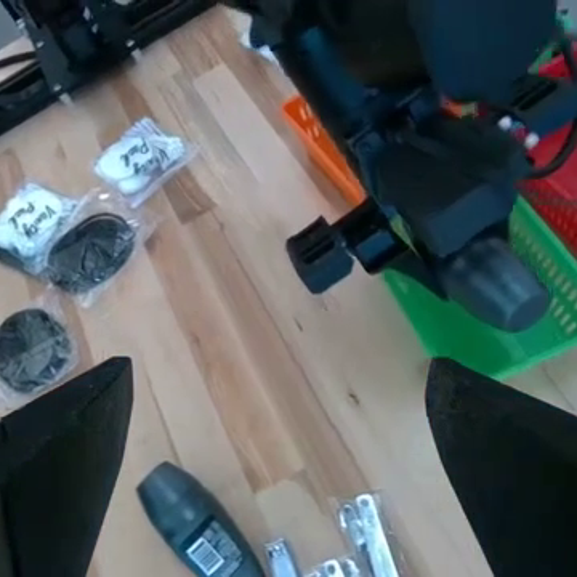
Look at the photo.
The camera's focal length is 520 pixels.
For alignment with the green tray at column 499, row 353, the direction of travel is right.
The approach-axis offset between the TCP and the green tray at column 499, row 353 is 24.5 centimeters.
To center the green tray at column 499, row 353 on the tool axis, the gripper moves 18.7 centimeters to the right and 12.2 centimeters down.
